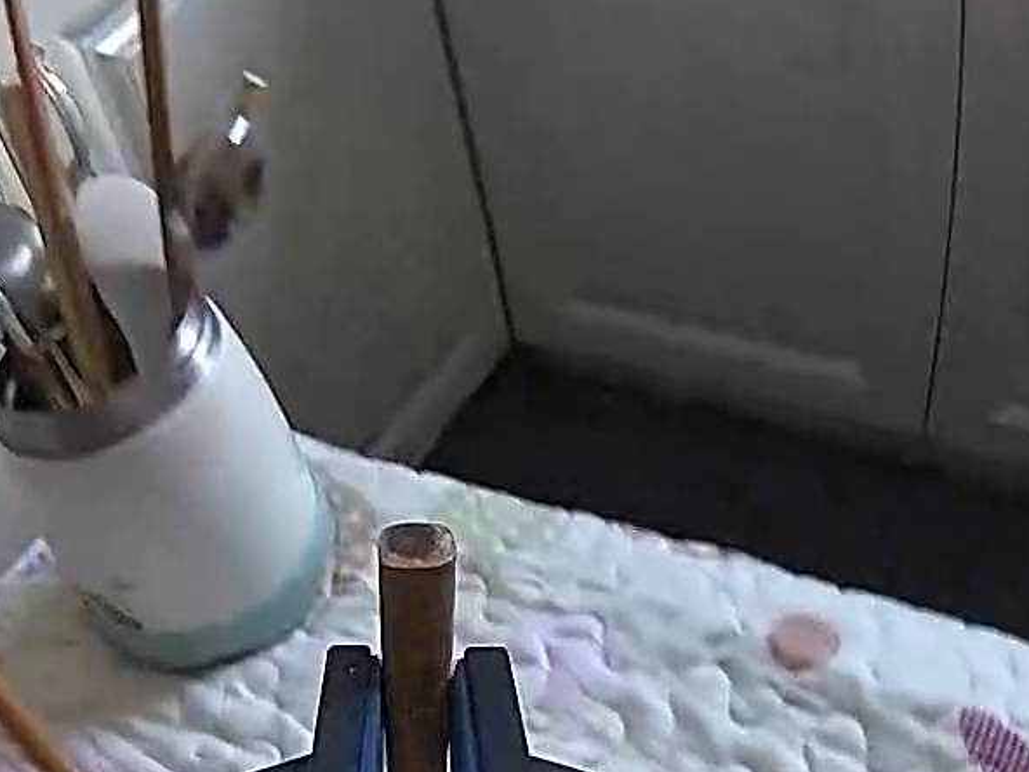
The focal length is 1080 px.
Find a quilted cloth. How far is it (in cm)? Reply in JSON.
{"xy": [821, 710], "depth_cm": 31.7}
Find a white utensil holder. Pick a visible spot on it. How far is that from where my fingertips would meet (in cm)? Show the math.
Where the fingertips would meet: pixel (400, 706), depth ≈ 12.9 cm
White utensil holder: pixel (174, 498), depth ≈ 34.7 cm
Forward = object depth - fingertip depth = 34.7 - 12.9 = 21.8 cm
Right of the fingertips ≈ -7.2 cm
Down from the fingertips ≈ -0.8 cm
Straight-line distance = √(forward² + right² + down²) = √(21.8² + (-7.2)² + (-0.8)²) = 23.0 cm
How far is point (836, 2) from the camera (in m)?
0.704
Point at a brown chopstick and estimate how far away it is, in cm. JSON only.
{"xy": [30, 136], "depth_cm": 36.1}
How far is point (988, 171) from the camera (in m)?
0.723
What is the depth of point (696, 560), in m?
0.378
